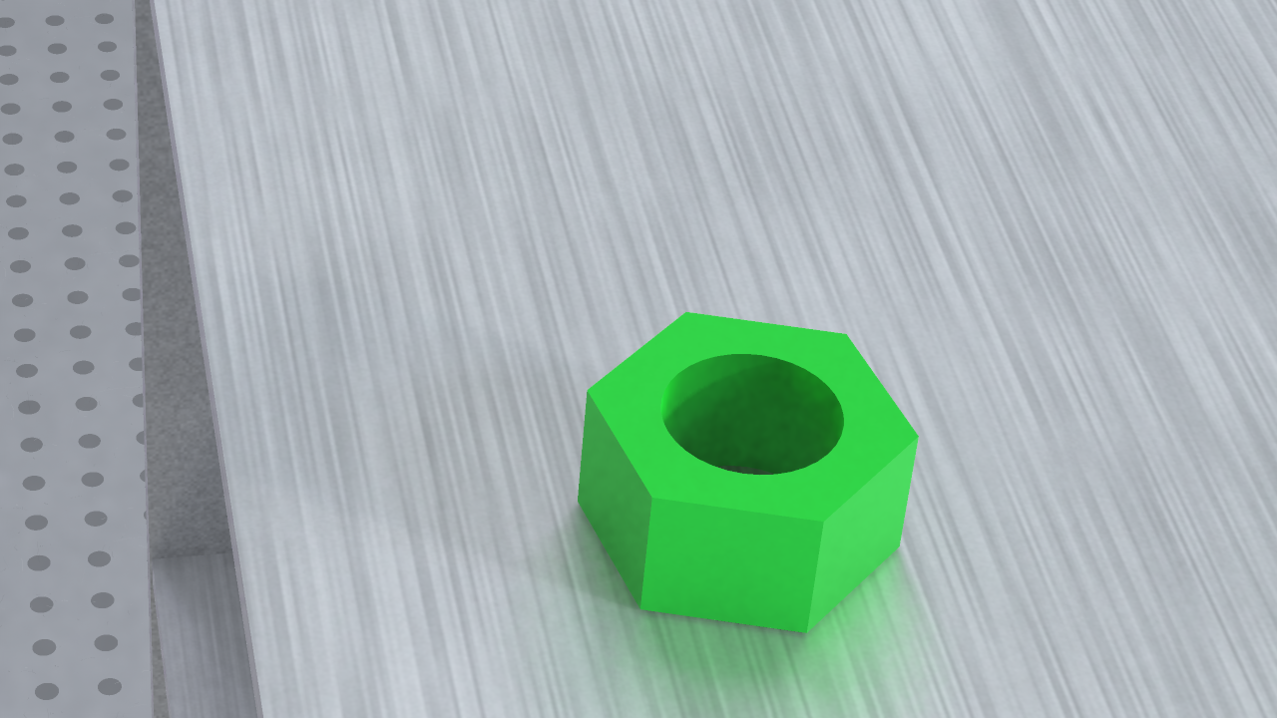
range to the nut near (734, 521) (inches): 16.7
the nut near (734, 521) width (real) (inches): 1.7
